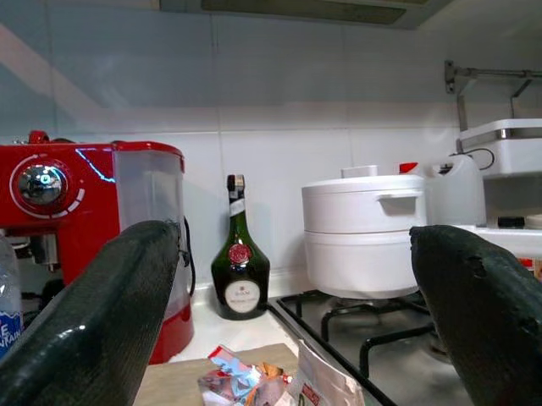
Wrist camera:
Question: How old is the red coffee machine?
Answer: Can't tell from the photo

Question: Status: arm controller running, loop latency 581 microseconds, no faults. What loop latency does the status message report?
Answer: The reported loop latency is 581 microseconds.

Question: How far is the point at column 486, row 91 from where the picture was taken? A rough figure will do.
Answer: 33 in

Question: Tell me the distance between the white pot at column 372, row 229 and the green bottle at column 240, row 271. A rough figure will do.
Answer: 9 in

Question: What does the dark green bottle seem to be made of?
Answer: Glass

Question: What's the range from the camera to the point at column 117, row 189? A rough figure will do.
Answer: 16 in

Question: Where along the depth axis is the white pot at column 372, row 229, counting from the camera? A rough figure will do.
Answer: 18 in

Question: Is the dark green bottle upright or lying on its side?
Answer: Upright

